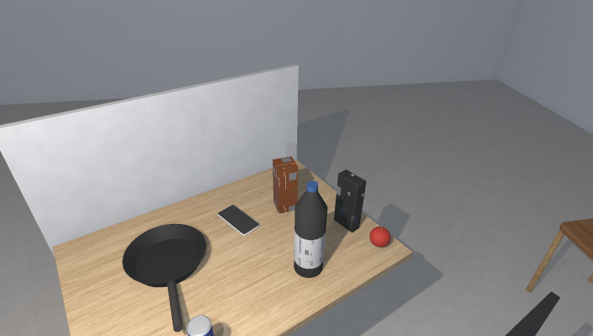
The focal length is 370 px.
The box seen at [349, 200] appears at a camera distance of 1188 mm.
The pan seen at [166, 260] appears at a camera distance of 1122 mm.
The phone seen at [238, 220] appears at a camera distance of 1271 mm.
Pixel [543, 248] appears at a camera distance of 2187 mm.
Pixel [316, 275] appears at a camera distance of 1083 mm.
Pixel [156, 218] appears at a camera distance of 1282 mm.
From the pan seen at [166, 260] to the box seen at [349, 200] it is 601 mm.
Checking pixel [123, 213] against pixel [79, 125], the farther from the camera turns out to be pixel [123, 213].
